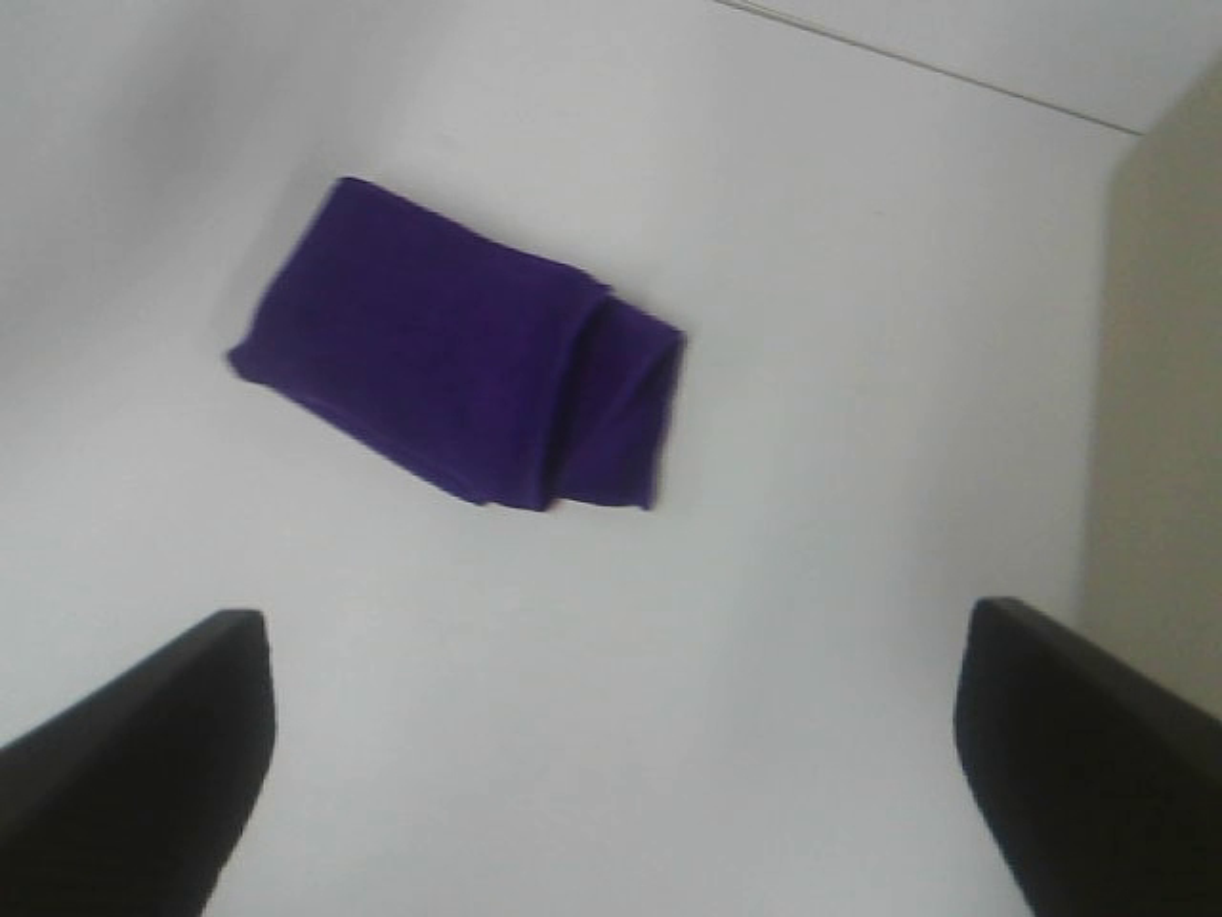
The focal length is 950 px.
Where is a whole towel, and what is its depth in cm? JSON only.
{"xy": [459, 348], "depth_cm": 45.5}
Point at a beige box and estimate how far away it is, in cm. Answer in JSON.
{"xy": [1158, 344], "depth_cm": 40.8}
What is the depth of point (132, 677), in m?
0.098
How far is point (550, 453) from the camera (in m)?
0.454
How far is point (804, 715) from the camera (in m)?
0.442
